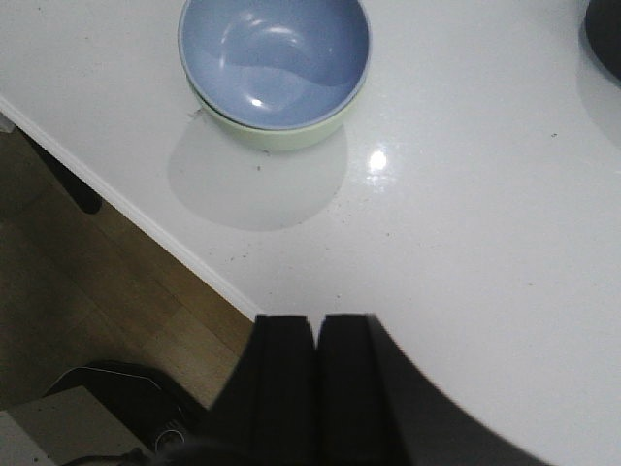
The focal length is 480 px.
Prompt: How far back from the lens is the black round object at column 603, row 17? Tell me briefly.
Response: That's 41.9 centimeters.

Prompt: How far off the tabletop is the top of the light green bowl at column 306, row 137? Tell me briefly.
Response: Its top is 5.4 centimeters up.

